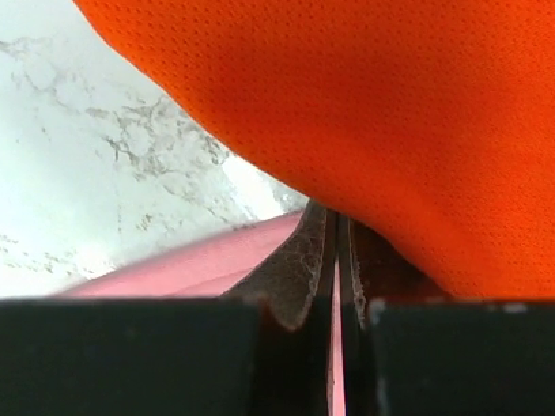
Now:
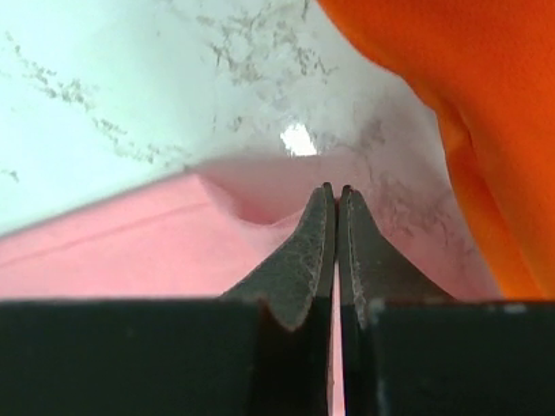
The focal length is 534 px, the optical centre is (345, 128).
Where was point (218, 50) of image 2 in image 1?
[115, 144]
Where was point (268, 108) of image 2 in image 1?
[179, 202]
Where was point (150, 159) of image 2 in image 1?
[49, 268]
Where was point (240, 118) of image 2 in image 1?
[148, 216]
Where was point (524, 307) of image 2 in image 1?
on the gripper
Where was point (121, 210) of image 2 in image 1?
hidden
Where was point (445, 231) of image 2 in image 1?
hidden
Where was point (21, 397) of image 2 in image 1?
on the gripper
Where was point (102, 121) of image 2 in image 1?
out of view
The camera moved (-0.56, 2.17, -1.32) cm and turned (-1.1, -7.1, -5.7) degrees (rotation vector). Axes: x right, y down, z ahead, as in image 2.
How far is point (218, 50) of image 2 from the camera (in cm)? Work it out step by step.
Match in image 1: (115, 144)
Lens distortion: small
Without the rotation = (115, 144) rotated by (1.1, 7.1, 5.7) degrees = (190, 115)
Shift in y = 115 - 50 = 65 px
Pixels from centre = 115 - 128 = -13 px
Depth = (focal length × move down - pixels from centre × move ahead) / shift = (534 × 2.17 - (-13) × (-1.32)) / 65 = (1158.78 - 17.16) / 65 = 1141.62 / 65 = 17.6 cm
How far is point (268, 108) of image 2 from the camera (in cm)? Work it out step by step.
Match in image 1: (179, 202)
Lens distortion: small
Without the rotation = (179, 202) rotated by (1.1, 7.1, 5.7) degrees = (244, 176)
Shift in y = 176 - 108 = 68 px
Pixels from centre = 176 - 128 = 48 px
Depth = (focal length × move down - pixels from centre × move ahead) / shift = (534 × 2.17 - 48 × (-1.32)) / 68 = (1158.78 - (-63.36)) / 68 = 1222.14 / 68 = 18.0 cm
